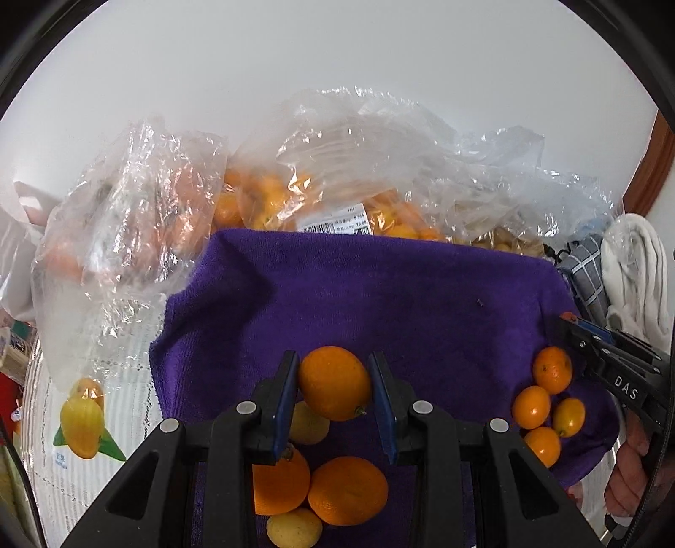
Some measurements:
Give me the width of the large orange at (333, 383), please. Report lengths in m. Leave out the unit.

0.028

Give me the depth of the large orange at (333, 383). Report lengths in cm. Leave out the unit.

9.8

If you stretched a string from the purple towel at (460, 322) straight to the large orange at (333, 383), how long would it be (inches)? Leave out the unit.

5.4

